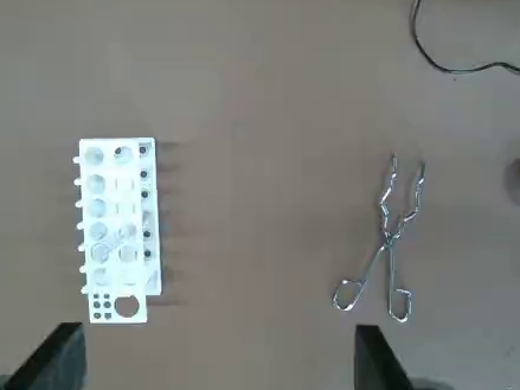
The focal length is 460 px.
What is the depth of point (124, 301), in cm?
56.1
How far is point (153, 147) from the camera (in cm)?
61.8
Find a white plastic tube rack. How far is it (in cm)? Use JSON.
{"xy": [116, 229], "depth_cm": 54.8}
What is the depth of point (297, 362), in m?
0.665
